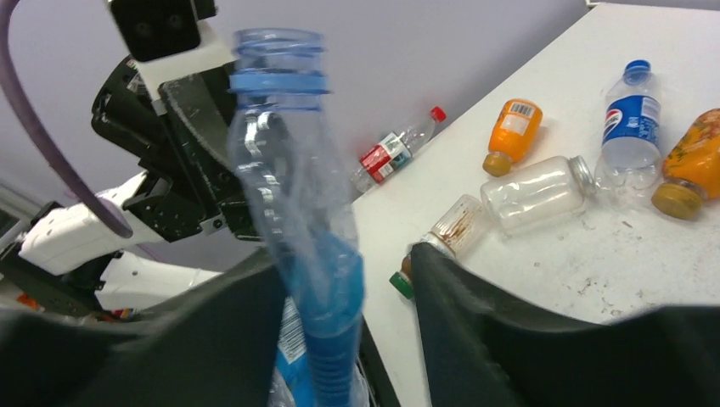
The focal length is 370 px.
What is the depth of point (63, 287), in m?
0.426
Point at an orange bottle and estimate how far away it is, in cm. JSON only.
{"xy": [516, 127], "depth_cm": 55.4}
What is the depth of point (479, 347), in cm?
7.1
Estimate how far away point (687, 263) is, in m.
0.370
